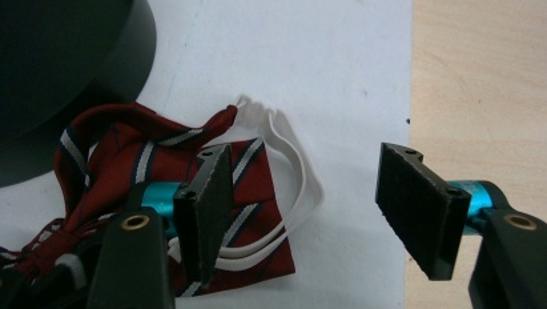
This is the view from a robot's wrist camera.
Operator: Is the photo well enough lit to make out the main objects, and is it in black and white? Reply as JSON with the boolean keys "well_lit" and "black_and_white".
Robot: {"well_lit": true, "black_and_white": false}
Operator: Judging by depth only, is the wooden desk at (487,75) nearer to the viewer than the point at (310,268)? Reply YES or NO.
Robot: NO
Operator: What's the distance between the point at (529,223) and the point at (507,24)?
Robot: 206 millimeters
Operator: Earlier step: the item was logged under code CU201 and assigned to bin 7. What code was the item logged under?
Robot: CU201
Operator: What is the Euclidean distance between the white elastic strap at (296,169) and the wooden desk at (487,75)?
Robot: 152 millimeters
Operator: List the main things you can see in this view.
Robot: striped fabric tie, pale strap, dark round object, white sheet, wooden surface, gripper jaws
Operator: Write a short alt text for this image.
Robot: A robot gripper with open jaws hovers over a red striped tie with a white strap.
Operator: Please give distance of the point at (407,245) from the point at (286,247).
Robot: 49 millimeters
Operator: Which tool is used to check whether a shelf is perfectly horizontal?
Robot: a spirit level
